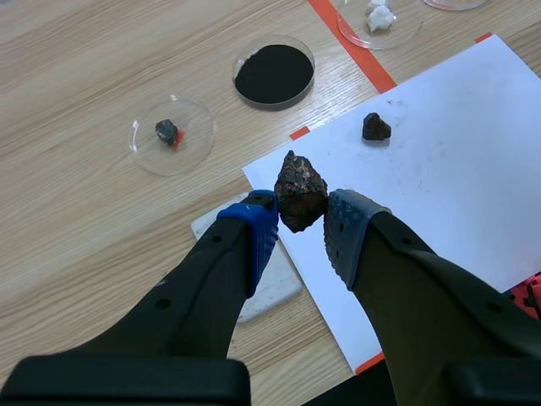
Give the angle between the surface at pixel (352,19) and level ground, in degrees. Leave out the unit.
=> 0
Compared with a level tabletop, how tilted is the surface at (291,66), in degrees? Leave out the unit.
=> 2
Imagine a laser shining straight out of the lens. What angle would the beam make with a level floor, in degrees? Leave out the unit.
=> 70
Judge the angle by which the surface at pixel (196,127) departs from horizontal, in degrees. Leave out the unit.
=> 0
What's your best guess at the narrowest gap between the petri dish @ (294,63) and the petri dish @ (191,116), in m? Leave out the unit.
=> 0.03
